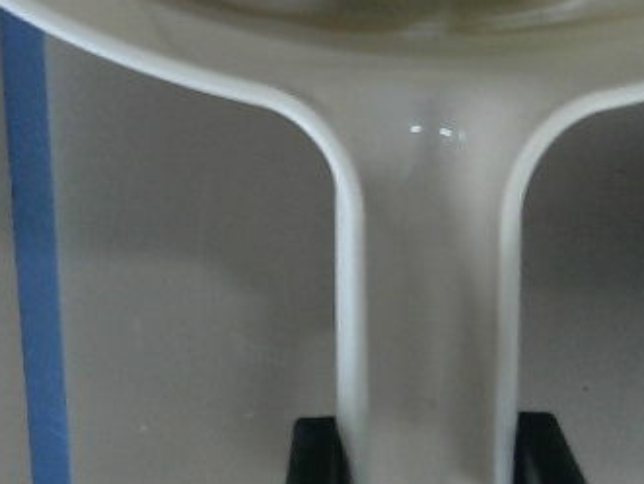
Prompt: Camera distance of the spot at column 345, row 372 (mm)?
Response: 152 mm

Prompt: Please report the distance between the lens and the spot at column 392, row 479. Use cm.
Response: 16.2 cm

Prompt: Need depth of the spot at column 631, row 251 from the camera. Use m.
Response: 0.219 m

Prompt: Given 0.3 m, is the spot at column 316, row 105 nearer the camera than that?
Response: Yes

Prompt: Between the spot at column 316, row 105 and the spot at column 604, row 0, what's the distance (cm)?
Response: 8.5 cm

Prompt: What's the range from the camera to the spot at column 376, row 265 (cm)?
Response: 15.8 cm

